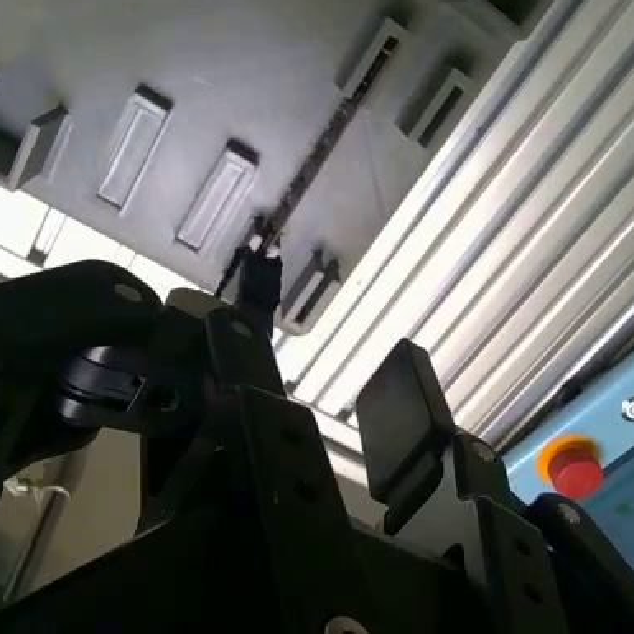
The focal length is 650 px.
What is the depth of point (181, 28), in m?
0.285
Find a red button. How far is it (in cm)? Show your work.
Position in the image: (575, 470)
Endpoints: (565, 450), (587, 495)
Size in pixels = √((587 - 565)² + (495 - 450)²) = 50 px
Physical size ≈ 2.9 cm
Depth = focal length · physical size / size in pixels = 650 · 2.9 / 50 = 37.7 cm
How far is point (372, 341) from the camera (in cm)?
37.8
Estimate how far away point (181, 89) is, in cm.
29.8
